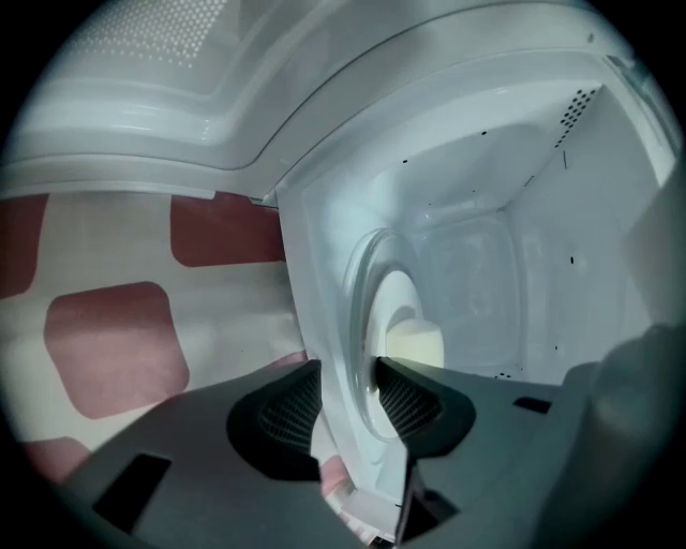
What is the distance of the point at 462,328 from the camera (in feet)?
0.807

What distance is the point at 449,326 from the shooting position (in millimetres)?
260

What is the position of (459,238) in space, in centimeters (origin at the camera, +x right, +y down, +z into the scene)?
(19.3, -6.8, 23.8)

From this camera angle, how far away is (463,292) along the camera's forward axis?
243mm

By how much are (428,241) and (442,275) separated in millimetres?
64

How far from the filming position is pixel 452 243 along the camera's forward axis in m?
0.246

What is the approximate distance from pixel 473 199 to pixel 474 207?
0.68 inches

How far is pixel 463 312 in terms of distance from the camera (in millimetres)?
244

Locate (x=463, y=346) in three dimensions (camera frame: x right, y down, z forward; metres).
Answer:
(0.216, 0.125, 0.244)

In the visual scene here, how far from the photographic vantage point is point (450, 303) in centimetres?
25.7

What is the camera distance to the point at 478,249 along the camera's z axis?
0.222 meters

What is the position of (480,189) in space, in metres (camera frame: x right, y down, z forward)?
(0.177, -0.117, 0.159)

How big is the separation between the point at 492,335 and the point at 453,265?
0.141 meters

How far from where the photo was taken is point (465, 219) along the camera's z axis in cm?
21.8

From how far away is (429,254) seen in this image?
0.885ft
